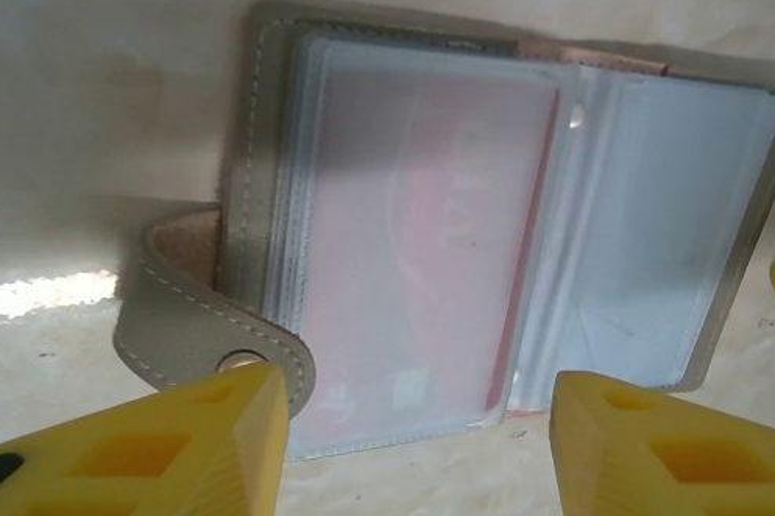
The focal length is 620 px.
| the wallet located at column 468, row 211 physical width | 10.2 centimetres. |
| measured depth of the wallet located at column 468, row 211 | 13.7 centimetres. |
